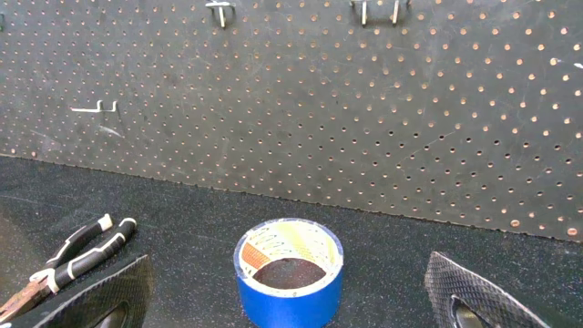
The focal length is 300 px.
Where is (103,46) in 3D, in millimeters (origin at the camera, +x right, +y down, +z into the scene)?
(-250, -162, 397)

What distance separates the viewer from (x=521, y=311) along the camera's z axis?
0.062 meters

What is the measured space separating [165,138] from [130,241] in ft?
0.505

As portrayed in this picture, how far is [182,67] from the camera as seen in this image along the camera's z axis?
0.376 meters

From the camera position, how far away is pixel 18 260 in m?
0.322

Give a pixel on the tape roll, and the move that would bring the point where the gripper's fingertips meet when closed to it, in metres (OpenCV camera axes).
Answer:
(291, 272), offset (0.001, 0.076, 0.200)

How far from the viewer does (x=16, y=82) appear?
18.35 inches

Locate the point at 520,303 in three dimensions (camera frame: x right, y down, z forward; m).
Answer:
(0.049, 0.029, 0.063)

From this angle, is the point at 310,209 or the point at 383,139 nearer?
the point at 383,139

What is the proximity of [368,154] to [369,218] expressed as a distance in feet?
0.265

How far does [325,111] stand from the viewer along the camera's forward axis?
34.4 centimetres

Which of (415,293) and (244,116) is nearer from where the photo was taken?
(415,293)

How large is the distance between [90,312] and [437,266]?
9.5 cm

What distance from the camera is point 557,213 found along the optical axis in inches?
12.31

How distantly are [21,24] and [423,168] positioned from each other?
574 mm

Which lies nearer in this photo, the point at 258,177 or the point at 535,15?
the point at 535,15

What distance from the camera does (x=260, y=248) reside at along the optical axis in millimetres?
284

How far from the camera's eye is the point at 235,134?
39.2 cm

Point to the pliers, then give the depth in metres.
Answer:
[89,261], 0.306 metres
